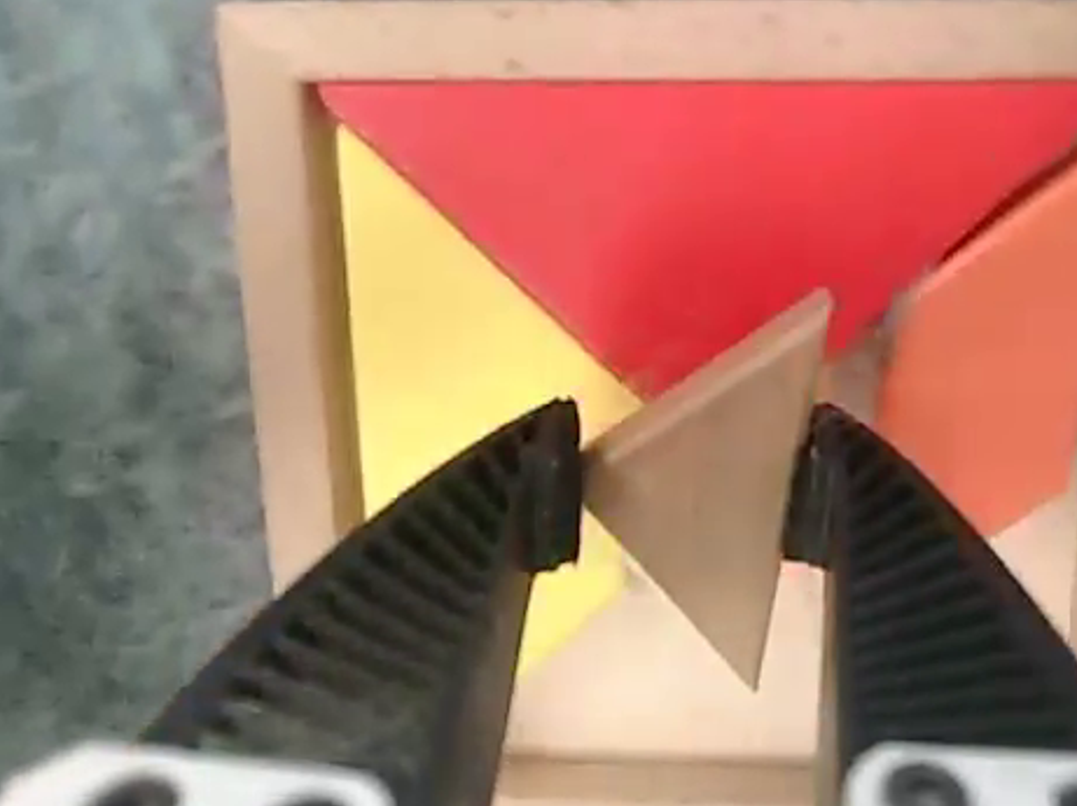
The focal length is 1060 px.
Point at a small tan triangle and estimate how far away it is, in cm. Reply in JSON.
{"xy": [688, 482], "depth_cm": 12.5}
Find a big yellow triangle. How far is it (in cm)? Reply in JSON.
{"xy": [459, 353], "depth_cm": 15.0}
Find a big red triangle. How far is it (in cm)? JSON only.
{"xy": [666, 213], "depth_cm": 13.9}
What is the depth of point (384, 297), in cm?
14.9
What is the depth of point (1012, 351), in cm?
13.8
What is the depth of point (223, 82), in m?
0.146
